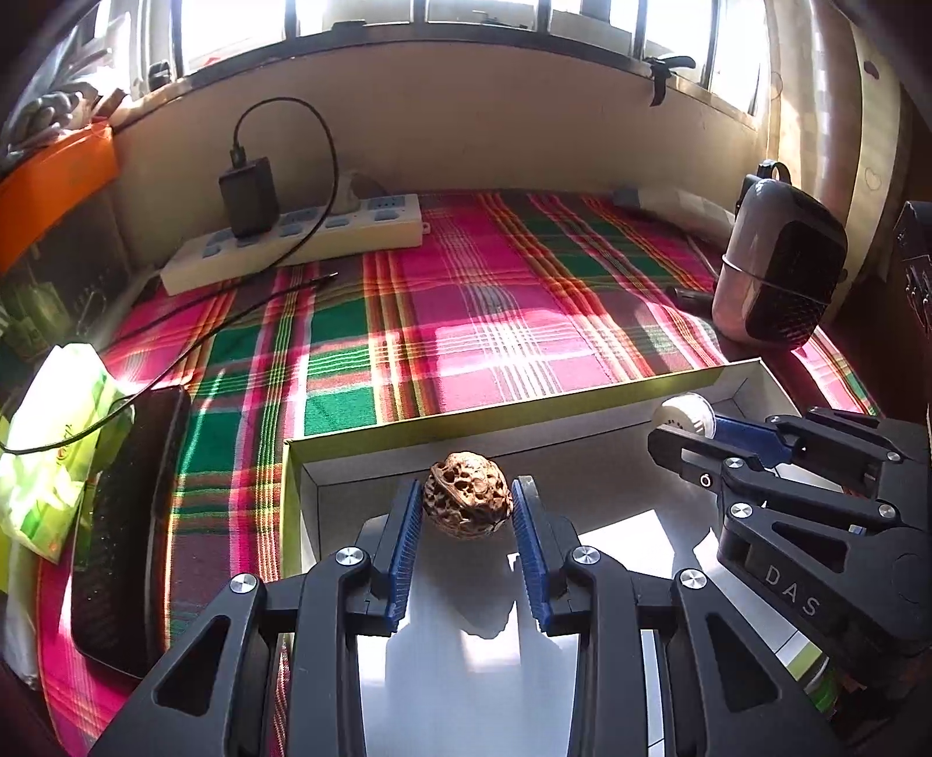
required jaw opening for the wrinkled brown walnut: 2.8 cm
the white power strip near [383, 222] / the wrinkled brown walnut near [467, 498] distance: 23.9 cm
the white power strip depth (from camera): 26.1 cm
